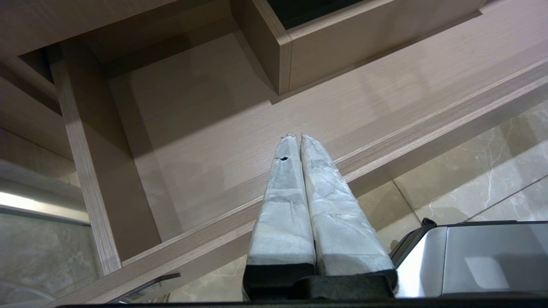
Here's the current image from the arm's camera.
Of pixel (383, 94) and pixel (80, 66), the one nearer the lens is pixel (80, 66).
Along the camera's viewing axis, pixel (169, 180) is 41.1 cm out.
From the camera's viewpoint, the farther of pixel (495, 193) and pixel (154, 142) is pixel (495, 193).
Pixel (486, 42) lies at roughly 48.9 cm from the camera.
